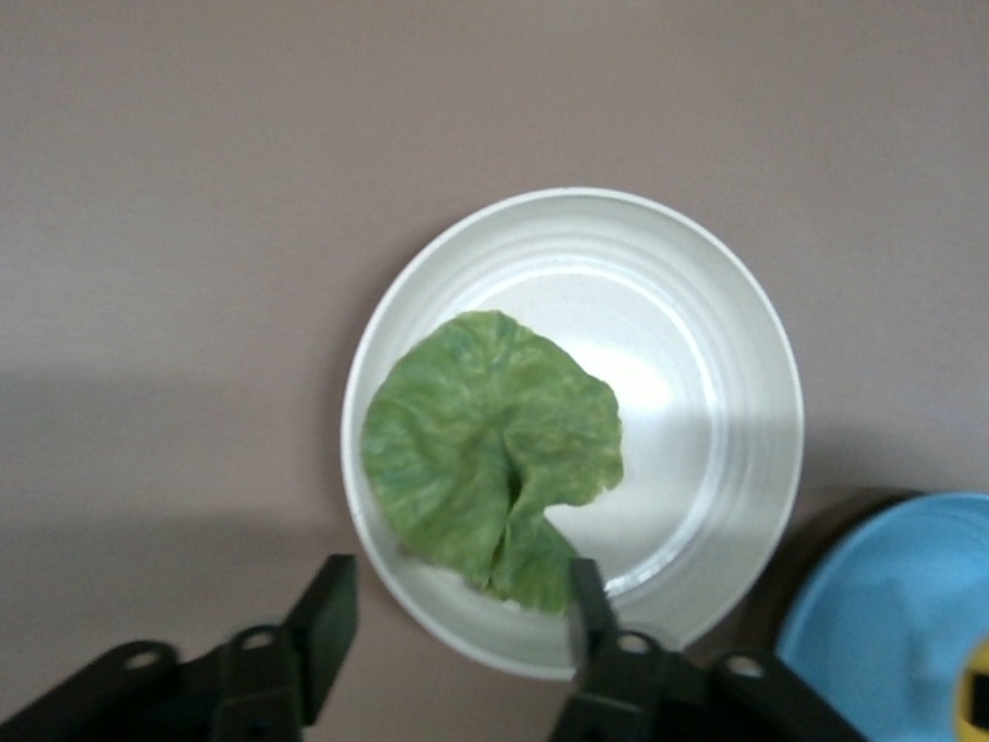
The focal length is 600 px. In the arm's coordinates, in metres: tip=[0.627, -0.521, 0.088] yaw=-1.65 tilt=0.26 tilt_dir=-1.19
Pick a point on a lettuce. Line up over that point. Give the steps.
Lettuce: at (487, 449)
Where the gripper would land: (431, 543)
Error right in the image ≈ 0.023 m
Error up in the image ≈ 0.036 m
Image right, in the arm's axes = (cos(yaw), sin(yaw)) = (cos(-1.65), sin(-1.65)) = (-0.079, -0.997)
Image up, in the arm's axes = (-sin(yaw), cos(yaw)) = (0.997, -0.079)
Move = error right × image right + error up × image up = 0.023 × (-0.079, -0.997) + 0.036 × (0.997, -0.079) = (0.034, -0.026) m
Goal = tip + move = (0.627, -0.521) + (0.034, -0.026) = (0.661, -0.547) m
Distance to move = √(0.034² + (-0.026)²) = 0.043 m
Lined up before the move (within 0.02 m)? 0.043 ≥ 0.02, so no
